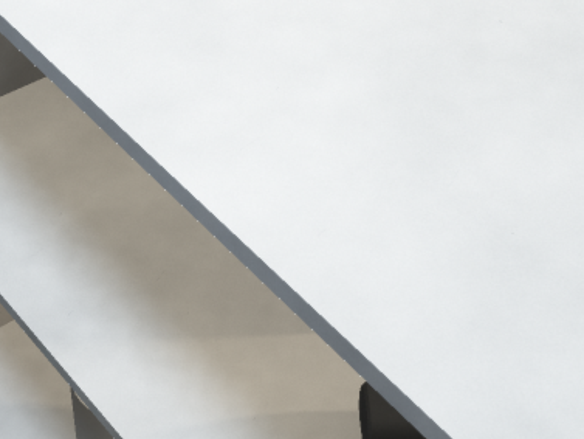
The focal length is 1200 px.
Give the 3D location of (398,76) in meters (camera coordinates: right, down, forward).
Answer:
(0.037, -0.050, 0.424)

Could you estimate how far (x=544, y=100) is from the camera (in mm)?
419

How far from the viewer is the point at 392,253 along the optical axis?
36.3 centimetres

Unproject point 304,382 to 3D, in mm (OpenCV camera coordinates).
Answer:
(6, 78, 572)

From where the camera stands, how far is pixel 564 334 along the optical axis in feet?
1.133

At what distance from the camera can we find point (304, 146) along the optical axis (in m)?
0.395

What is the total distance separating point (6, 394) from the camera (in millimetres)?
792

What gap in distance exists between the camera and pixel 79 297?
0.600 meters

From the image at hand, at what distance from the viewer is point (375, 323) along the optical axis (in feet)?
1.127

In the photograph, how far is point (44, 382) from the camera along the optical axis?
0.801 meters

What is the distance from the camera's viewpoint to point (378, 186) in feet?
1.258
